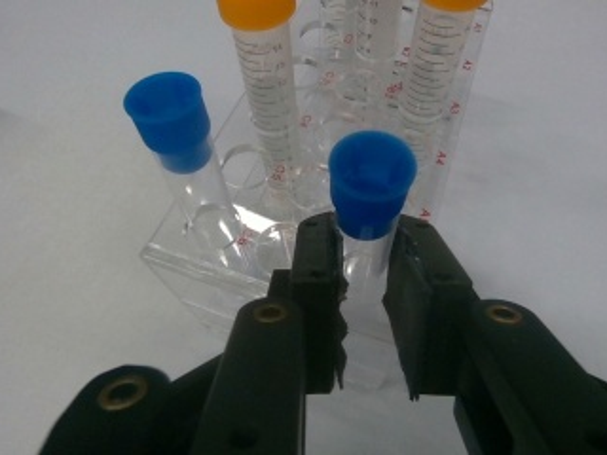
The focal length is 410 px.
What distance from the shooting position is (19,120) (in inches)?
9.91

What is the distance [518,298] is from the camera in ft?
0.60

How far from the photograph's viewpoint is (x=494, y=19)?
0.911 feet

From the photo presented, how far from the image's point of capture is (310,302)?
76mm

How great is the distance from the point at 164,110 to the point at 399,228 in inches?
2.27

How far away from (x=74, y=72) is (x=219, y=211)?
0.22 m

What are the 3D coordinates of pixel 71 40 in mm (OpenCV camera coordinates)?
(-158, -128, 287)

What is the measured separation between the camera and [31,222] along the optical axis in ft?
0.71

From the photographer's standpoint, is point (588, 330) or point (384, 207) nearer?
point (384, 207)

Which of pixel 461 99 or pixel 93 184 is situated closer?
pixel 461 99

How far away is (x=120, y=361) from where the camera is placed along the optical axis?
0.18 metres

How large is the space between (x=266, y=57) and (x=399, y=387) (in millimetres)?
133

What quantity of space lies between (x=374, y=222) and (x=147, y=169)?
18.4cm

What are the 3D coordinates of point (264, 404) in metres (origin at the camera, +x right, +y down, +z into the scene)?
(-0.005, 0.022, 0.052)

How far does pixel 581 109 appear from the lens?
23.5 centimetres

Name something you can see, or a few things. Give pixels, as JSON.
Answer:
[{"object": "blue-capped clear plastic tube", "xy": [370, 196]}, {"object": "clear acrylic rack", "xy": [196, 258]}]

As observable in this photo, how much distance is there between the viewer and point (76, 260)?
0.20 meters

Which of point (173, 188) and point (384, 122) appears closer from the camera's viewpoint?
point (173, 188)
